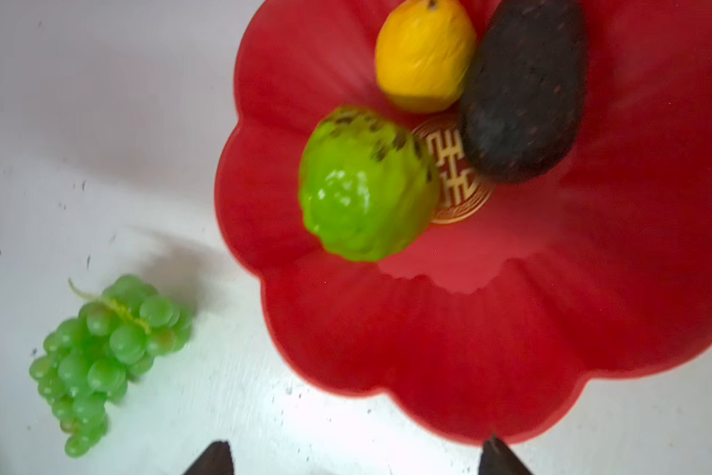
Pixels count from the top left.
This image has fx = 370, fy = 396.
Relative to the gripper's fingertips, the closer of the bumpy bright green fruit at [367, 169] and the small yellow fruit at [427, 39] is the bumpy bright green fruit.
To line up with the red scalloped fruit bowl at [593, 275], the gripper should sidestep right.
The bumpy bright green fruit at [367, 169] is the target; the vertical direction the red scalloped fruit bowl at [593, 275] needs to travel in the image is up.
